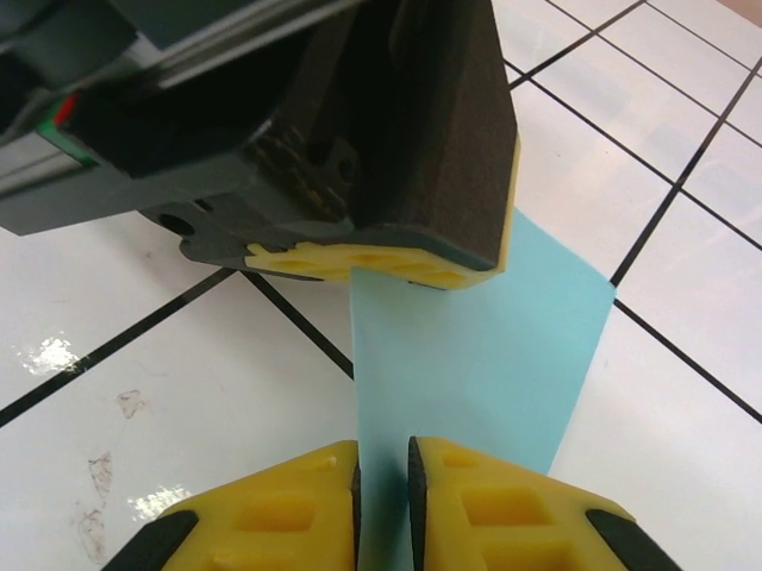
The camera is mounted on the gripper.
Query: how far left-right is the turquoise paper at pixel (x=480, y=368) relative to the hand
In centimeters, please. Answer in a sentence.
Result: Relative to the jaws, the side-to-side position of the turquoise paper at pixel (x=480, y=368) is 2.9 centimeters right.
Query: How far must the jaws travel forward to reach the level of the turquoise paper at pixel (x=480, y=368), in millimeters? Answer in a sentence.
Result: The turquoise paper at pixel (x=480, y=368) lies ahead of the gripper tips, along the gripper axis, by 52 millimeters.
